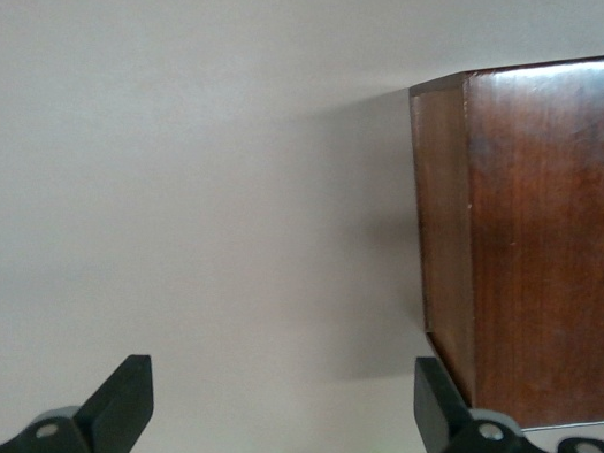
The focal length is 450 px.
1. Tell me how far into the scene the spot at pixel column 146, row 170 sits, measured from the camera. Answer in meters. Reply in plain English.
0.597 m, roughly.
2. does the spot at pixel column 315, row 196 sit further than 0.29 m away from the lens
yes
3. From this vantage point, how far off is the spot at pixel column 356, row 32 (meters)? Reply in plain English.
Somewhere near 0.548 m.
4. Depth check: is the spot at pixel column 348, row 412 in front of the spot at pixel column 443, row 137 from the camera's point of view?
no
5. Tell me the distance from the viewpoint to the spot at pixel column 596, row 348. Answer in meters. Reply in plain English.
0.412 m.
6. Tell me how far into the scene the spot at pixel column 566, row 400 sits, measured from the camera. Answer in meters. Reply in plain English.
Roughly 0.426 m.
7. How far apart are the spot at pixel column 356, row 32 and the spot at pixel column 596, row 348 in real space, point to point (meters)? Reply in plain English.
approx 0.436 m
